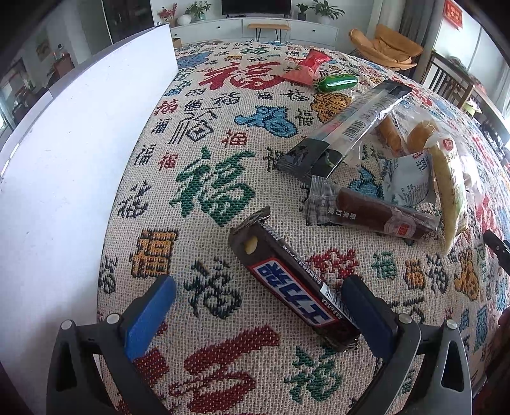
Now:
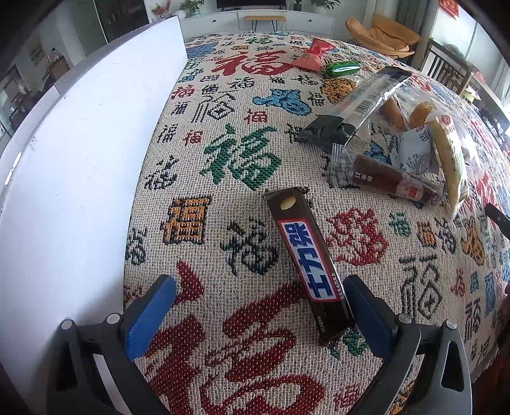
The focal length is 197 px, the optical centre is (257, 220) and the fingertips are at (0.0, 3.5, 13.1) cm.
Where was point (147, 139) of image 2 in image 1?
[124, 162]
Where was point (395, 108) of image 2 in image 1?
[391, 128]
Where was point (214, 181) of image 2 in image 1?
[182, 214]
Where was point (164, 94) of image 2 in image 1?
[147, 109]
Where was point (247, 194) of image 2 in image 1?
[214, 231]
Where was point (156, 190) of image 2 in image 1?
[128, 219]
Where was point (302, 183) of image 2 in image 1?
[275, 220]
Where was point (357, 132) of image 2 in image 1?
[345, 158]
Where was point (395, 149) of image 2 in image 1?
[389, 176]
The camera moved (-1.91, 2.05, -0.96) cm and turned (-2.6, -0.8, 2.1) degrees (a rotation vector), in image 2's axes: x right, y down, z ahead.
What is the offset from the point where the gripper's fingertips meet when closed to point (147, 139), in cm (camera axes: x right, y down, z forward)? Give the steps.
Same point in image 1: (124, 162)
Lens distortion: too large to triangulate
Estimated depth ≈ 15.5 cm
Right of the camera ≈ -10.5 cm
Down from the camera ≈ -7.6 cm
From the fingertips = (right, down, depth) - fingertips = (-10.5, -7.6, 15.5) - (0.0, 3.5, 13.1) = (-10.5, -11.1, 2.4) cm
Would closing now pinch that exact spot? no
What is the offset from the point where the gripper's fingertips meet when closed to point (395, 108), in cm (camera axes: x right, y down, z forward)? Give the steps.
Same point in image 1: (391, 128)
Lens distortion: too large to triangulate
Estimated depth ≈ 16.1 cm
Right of the camera ≈ 16.1 cm
Down from the camera ≈ -13.0 cm
From the fingertips = (right, down, depth) - fingertips = (16.1, -13.0, 16.1) - (0.0, 3.5, 13.1) = (16.1, -16.5, 3.0) cm
Would closing now pinch that exact spot? no
